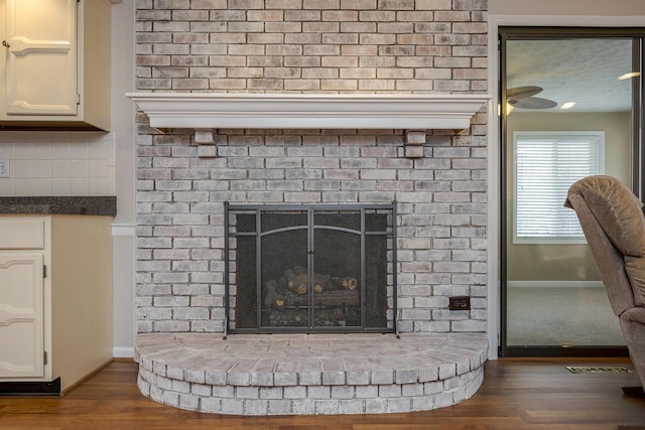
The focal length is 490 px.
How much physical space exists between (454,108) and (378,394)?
4.64 ft

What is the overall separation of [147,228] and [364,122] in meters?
1.30

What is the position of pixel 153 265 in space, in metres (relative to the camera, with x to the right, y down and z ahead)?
(-0.92, 0.27, 2.67)

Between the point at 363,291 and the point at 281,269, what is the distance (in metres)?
0.45

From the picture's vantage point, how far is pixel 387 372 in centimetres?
205

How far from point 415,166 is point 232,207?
1.02 meters

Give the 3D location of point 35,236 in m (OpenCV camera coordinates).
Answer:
(-1.26, 0.09, 2.16)

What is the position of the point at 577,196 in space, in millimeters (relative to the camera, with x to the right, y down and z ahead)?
(1052, -75, 2020)

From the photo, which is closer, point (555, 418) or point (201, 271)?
point (555, 418)

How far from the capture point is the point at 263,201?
2664 millimetres

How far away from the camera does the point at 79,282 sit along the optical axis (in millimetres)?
2410

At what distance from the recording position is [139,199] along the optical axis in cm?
266

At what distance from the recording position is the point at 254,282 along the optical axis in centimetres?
262

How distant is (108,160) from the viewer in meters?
2.73

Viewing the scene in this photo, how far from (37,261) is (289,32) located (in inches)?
66.5

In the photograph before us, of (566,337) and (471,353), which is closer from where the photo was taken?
(471,353)

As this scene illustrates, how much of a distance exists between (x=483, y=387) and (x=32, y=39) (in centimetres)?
278

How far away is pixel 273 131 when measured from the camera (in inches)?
105

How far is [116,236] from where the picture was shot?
8.94 ft

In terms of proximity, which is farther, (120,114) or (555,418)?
(120,114)

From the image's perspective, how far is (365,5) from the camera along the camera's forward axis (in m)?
2.69
